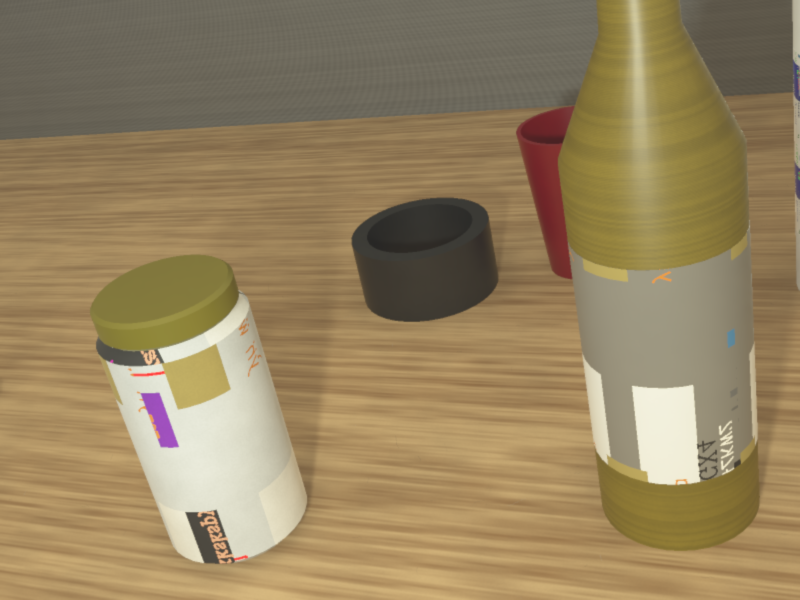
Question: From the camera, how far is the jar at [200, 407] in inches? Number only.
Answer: 19.3

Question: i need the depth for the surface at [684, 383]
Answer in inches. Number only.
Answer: 17.5

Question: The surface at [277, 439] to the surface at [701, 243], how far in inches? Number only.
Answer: 9.2

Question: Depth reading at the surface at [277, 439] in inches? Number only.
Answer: 20.9

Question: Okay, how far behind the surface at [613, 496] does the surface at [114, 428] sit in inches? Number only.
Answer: 7.1

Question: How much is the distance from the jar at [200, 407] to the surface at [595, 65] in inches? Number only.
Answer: 9.3

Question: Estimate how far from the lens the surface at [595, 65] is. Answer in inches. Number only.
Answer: 16.2

